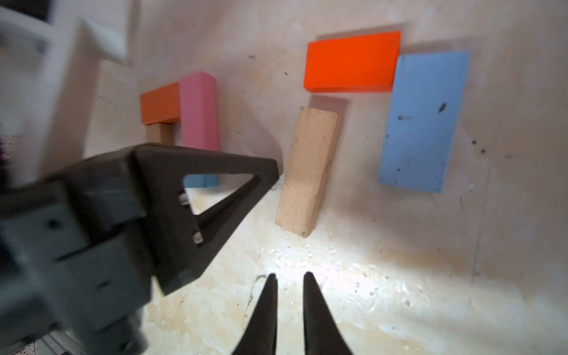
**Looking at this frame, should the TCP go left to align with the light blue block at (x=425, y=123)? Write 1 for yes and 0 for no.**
0

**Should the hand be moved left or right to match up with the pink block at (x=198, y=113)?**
Left, no doubt.

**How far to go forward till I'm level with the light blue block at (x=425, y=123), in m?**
0.033 meters more.

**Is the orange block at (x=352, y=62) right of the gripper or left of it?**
Right, I think.

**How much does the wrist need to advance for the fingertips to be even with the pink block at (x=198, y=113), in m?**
Estimated 0.104 meters.

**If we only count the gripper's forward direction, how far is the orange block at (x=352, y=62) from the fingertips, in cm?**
That'd be 6.1 centimeters.

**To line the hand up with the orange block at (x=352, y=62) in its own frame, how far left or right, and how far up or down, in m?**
To line the gripper up with the orange block at (x=352, y=62) in its own frame, it should move 0.036 meters to the right and 0.090 meters up.

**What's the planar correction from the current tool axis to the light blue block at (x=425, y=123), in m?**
It's 0.066 meters to the right and 0.066 meters up in the gripper's frame.

